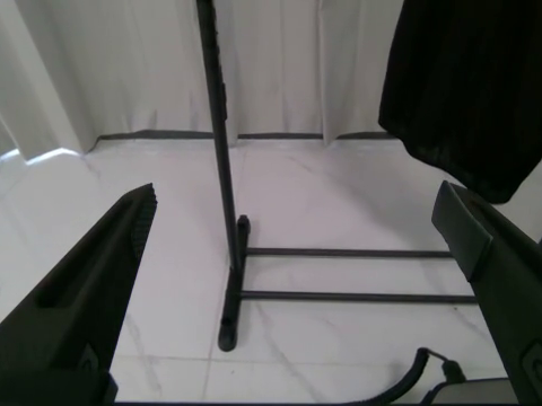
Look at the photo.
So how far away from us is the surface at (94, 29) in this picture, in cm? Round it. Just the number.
123
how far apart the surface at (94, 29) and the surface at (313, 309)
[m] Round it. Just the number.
1.15
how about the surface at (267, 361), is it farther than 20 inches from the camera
Yes
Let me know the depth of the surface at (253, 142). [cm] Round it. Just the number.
146
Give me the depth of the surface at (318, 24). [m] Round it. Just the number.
1.22
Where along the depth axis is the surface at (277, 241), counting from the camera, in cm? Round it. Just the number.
105
